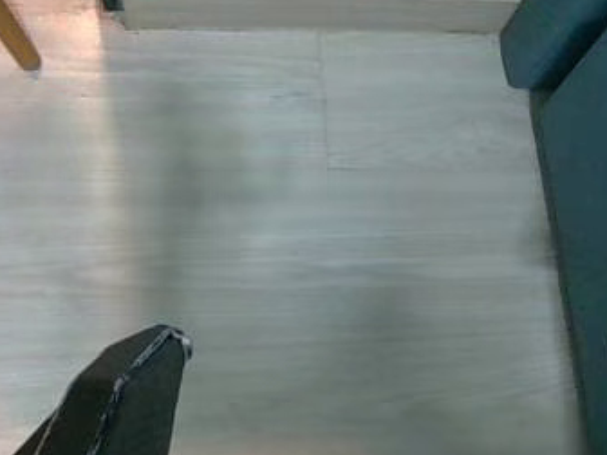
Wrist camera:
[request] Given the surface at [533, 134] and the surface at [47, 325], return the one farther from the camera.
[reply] the surface at [533, 134]
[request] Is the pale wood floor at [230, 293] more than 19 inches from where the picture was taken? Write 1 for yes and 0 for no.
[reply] 1
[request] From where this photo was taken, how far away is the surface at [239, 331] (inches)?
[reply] 29.5 inches
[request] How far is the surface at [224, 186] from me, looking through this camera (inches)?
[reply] 31.4 inches
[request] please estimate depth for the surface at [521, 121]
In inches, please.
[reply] 34.2 inches
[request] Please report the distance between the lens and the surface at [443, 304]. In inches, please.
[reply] 30.9 inches
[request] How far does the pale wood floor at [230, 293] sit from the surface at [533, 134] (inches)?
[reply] 15.9 inches
